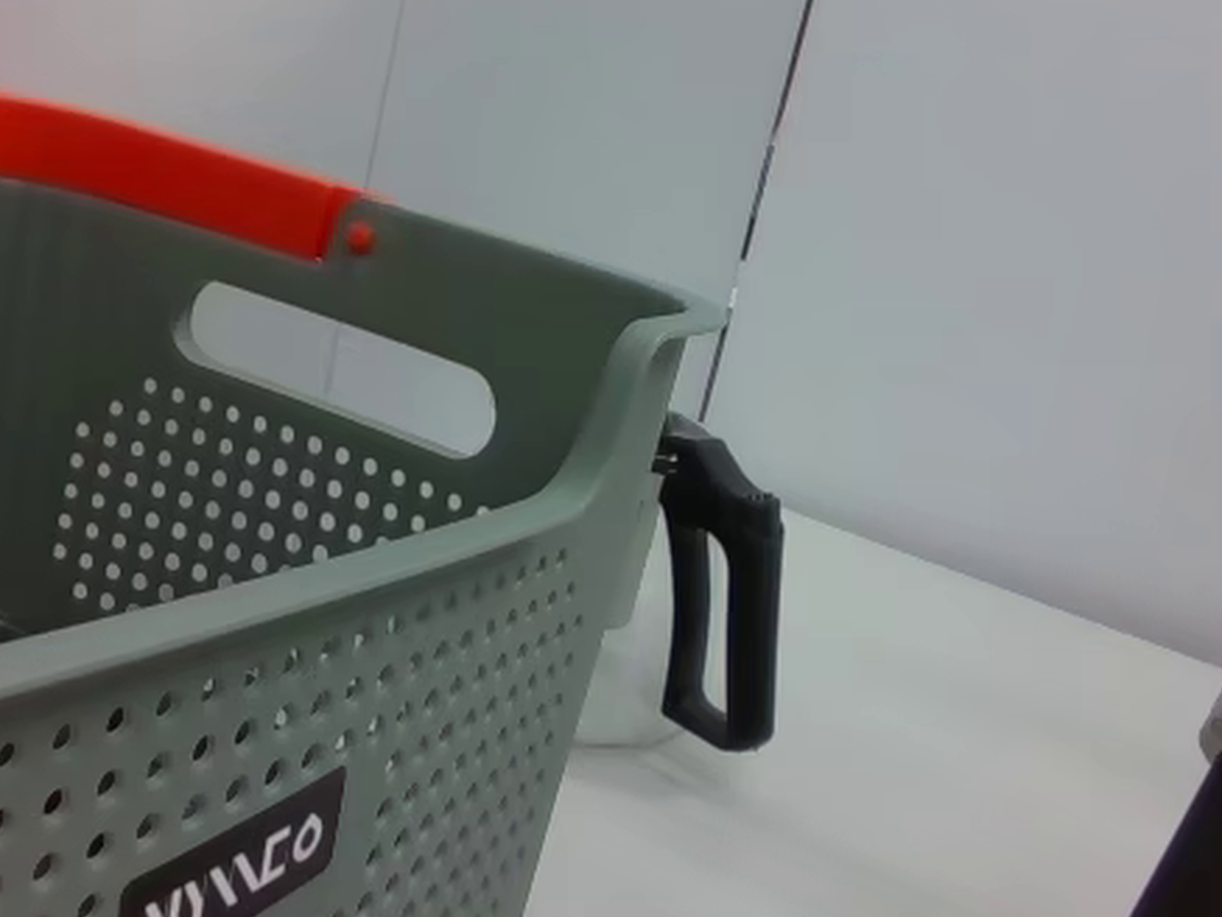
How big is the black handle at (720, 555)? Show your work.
True span ≈ 11.0 cm
Edges: (718, 439), (725, 749)
Span in the image = √((725 - 718)² + (749 - 439)²) = 310 px
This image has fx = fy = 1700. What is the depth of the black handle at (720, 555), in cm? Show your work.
Depth = focal length × true span / span in the image = 1700 × 11.0 / 310 = 60.3 cm
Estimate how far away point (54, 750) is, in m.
0.239
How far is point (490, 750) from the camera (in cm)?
37.0
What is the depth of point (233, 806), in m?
0.281
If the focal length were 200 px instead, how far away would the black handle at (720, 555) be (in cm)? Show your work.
Depth = focal length × true span / span in the image = 200 × 11.0 / 310 = 7.1 cm
